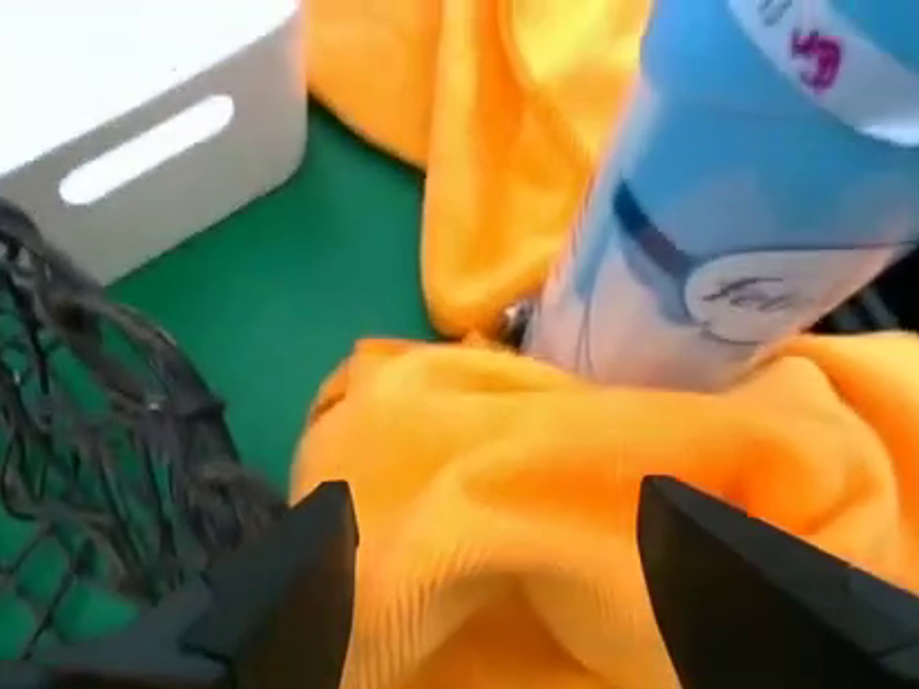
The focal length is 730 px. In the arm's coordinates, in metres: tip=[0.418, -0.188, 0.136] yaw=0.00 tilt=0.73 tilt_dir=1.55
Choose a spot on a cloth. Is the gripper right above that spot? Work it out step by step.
Cloth: at (494, 453)
Where the gripper would land: (475, 559)
Offset right in the picture ≈ 0.005 m
Offset up in the picture ≈ 0.023 m
Picture right, in the arm's axes = (cos(yaw), sin(yaw)) = (cos(0.00), sin(0.00)) = (1.000, 0.000)
Picture up, in the arm's axes = (-sin(yaw), cos(yaw)) = (0.000, 1.000)
Move = offset right · picture right + offset up · picture up = 0.005 · (1.000, 0.000) + 0.023 · (0.000, 1.000) = (0.005, 0.023) m
Target = tip + move = (0.418, -0.188) + (0.005, 0.023) = (0.423, -0.165) m
Length of the move = √(0.005² + 0.023²) = 0.024 m
Lined up (within 0.02 m)? 0.024 ≥ 0.02, so no
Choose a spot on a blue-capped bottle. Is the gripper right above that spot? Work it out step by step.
Blue-capped bottle: at (830, 114)
Where the gripper would land: (475, 559)
Offset right in the picture ≈ 0.042 m
Offset up in the picture ≈ 0.047 m
Picture right, in the arm's axes = (cos(yaw), sin(yaw)) = (cos(0.00), sin(0.00)) = (1.000, 0.000)
Picture up, in the arm's axes = (-sin(yaw), cos(yaw)) = (0.000, 1.000)
Move = offset right · picture right + offset up · picture up = 0.042 · (1.000, 0.000) + 0.047 · (0.000, 1.000) = (0.042, 0.047) m
Target = tip + move = (0.418, -0.188) + (0.042, 0.047) = (0.460, -0.141) m
Length of the move = √(0.042² + 0.047²) = 0.063 m
Lined up (within 0.02 m)? 0.063 ≥ 0.02, so no
